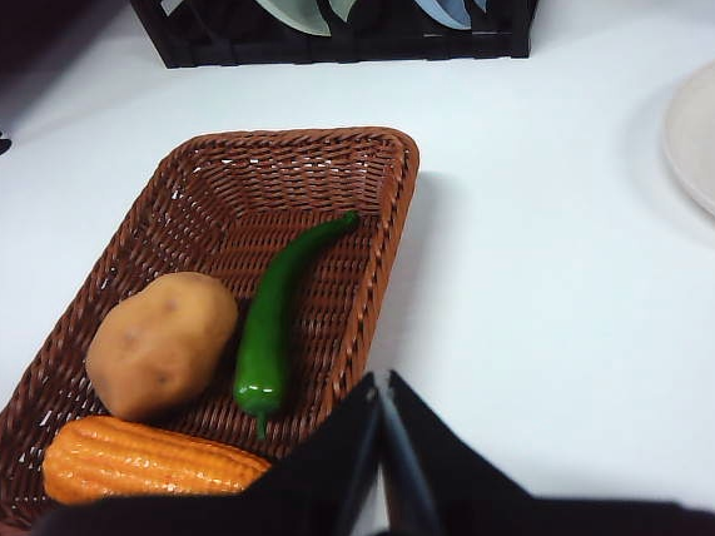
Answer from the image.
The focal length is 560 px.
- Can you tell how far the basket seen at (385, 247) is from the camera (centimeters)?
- Approximately 32.3 centimeters.
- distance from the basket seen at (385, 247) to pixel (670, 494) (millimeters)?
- Approximately 190 millimeters.
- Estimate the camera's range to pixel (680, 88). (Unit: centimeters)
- Approximately 39.4 centimeters.
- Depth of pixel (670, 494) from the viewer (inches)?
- Approximately 10.4 inches.
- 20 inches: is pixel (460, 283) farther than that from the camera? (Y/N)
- N.
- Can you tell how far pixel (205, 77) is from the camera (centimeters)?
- Approximately 63.4 centimeters.
